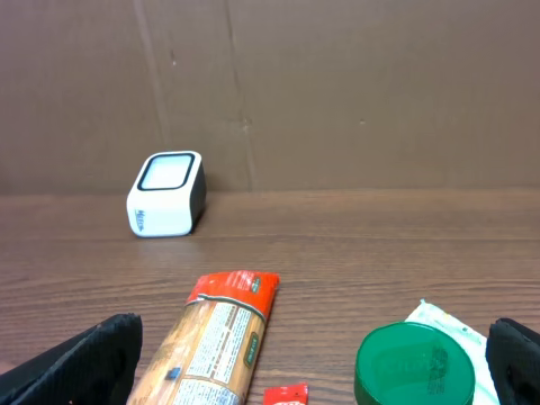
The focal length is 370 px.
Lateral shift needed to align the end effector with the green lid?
It's 5.4 cm right.

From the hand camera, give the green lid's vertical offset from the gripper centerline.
Nudge it 9.2 cm down.

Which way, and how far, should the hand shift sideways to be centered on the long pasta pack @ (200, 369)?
It comes to 8.3 cm left.

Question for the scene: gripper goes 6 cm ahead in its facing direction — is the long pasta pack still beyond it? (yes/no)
Yes

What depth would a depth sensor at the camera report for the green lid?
Depth: 19.7 cm.

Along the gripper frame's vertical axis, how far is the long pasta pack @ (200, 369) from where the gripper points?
Go 15.1 cm down.

